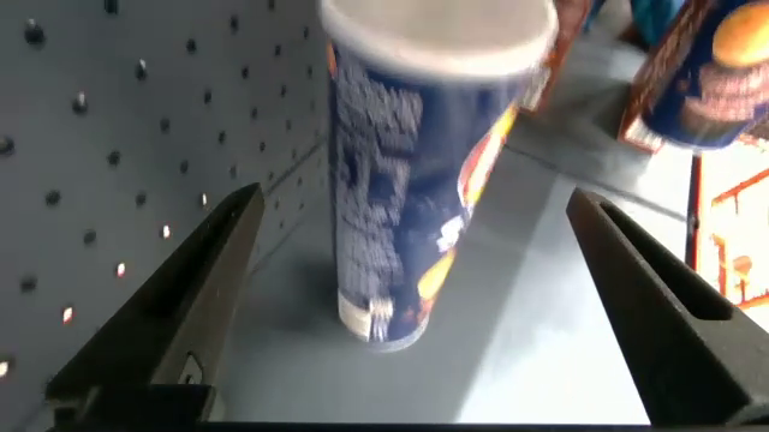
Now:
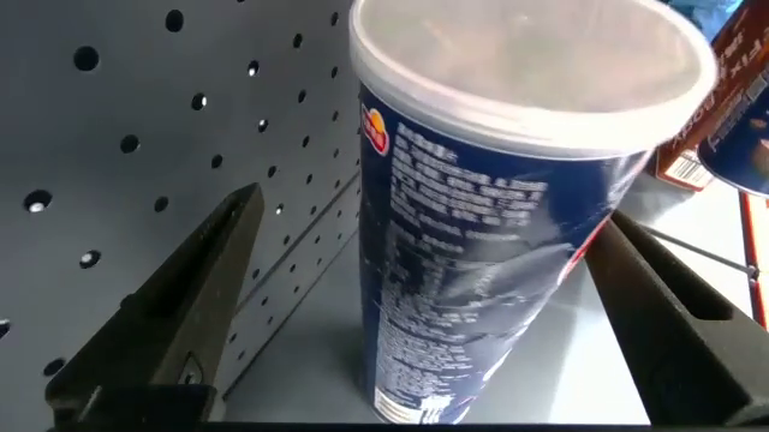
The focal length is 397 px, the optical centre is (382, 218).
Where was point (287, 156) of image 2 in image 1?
[267, 103]
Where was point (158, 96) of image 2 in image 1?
[162, 42]
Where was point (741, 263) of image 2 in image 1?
[683, 214]
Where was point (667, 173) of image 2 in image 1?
[627, 137]
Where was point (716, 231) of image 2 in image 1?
[666, 188]
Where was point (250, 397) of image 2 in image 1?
[242, 309]
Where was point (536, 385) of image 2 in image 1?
[485, 308]
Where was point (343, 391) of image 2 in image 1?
[319, 307]
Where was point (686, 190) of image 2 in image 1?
[643, 152]
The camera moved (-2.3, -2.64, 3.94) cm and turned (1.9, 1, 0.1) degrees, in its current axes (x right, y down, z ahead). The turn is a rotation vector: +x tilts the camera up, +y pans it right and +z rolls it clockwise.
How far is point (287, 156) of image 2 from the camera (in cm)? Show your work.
In image 1: (267, 103)
Lens distortion: small
Corrected for the turn = (267, 103) rotated by (-1.9, -1, -0.1) degrees = (260, 117)
Disparity in y = 117 - 156 = -39 px
Pixels from centre = 117 - 218 = -101 px
Depth = (focal length × move down - pixels from centre × move ahead) / disparity = (397 × (-2.64) - (-101) × 3.94) / (-39) = (-1048.08 - (-397.94)) / (-39) = -650.14 / (-39) = 16.7 cm
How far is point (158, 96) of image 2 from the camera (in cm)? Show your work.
In image 1: (162, 42)
Lens distortion: small
Corrected for the turn = (162, 42) rotated by (-1.9, -1, -0.1) degrees = (156, 56)
Disparity in y = 56 - 96 = -40 px
Pixels from centre = 56 - 218 = -162 px
Depth = (focal length × move down - pixels from centre × move ahead) / disparity = (397 × (-2.64) - (-162) × 3.94) / (-40) = (-1048.08 - (-638.28)) / (-40) = -409.8 / (-40) = 10.2 cm
